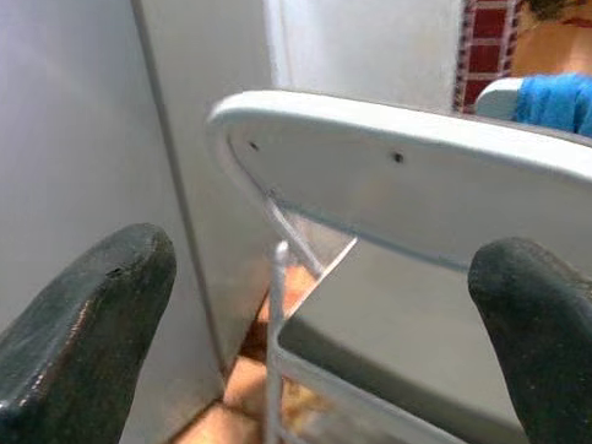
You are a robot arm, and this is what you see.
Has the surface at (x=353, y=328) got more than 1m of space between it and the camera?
no
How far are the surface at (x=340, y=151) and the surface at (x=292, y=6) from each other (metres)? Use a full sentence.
The vector from the surface at (x=340, y=151) to the surface at (x=292, y=6) has a length of 0.552m.
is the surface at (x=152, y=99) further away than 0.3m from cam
yes
